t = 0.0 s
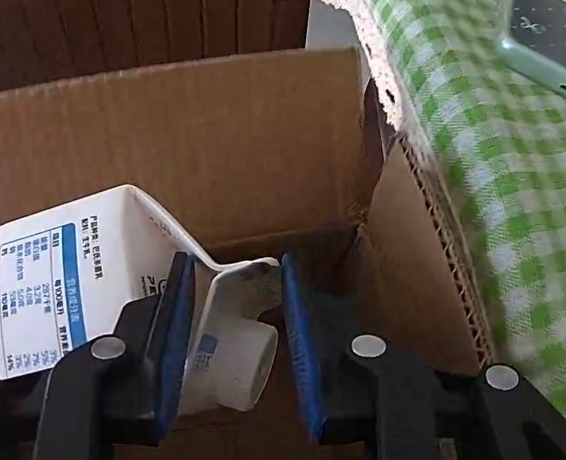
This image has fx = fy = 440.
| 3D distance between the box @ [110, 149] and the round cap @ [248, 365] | 9.6 cm |
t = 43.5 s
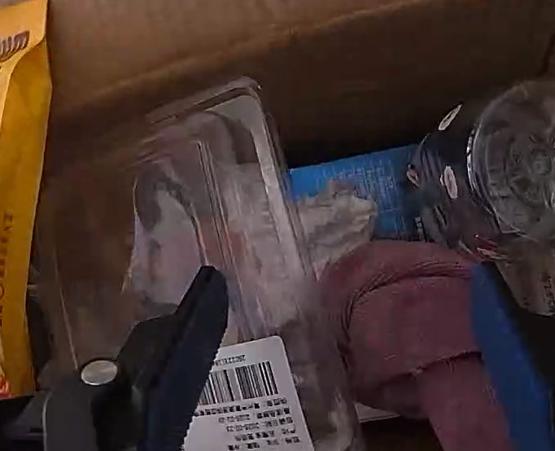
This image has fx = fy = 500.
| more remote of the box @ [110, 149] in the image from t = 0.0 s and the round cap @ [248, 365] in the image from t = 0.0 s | The box |
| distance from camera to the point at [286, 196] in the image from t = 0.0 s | 17.7 cm |
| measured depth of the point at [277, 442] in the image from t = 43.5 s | 13.5 cm |
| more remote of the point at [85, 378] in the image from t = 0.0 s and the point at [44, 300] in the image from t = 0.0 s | The point at [44, 300] in the image from t = 0.0 s |
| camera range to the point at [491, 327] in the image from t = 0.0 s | 10.9 cm |
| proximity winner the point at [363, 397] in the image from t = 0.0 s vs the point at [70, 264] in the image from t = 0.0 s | The point at [363, 397] in the image from t = 0.0 s |
